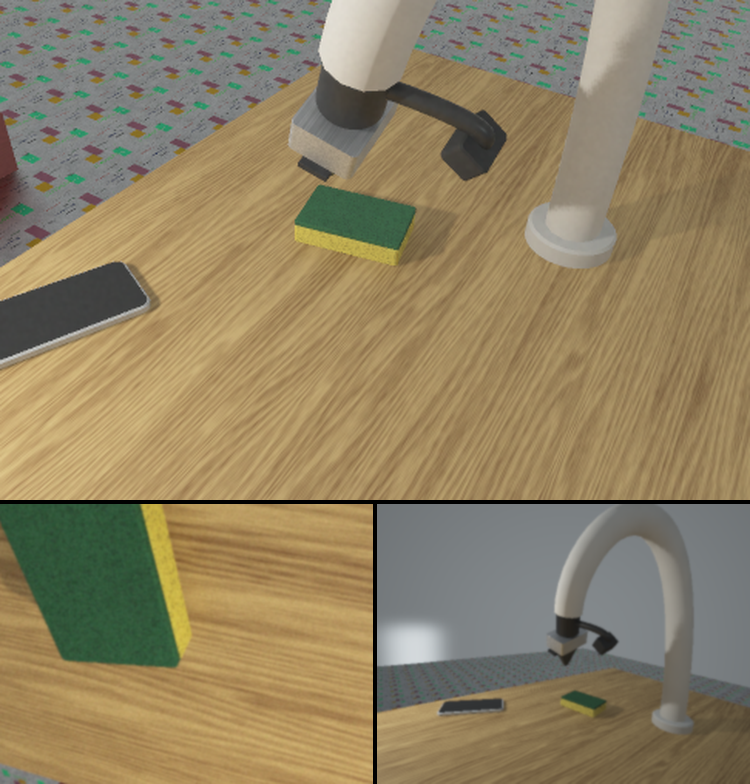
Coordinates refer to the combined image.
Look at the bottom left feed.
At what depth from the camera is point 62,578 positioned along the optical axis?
230mm

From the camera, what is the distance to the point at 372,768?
11.38 inches

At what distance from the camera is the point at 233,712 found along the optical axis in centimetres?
29.5

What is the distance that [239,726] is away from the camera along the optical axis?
0.30 metres

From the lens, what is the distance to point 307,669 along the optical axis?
0.26 m

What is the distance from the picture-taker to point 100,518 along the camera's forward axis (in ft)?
0.66

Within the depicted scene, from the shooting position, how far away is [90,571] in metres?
0.22

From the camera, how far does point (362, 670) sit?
9.67 inches

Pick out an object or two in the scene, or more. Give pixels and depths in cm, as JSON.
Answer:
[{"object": "sponge", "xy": [93, 548], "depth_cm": 21.3}]

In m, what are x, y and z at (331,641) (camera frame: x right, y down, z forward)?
(0.070, -0.001, 0.240)

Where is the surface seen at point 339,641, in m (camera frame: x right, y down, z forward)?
(0.074, -0.001, 0.239)
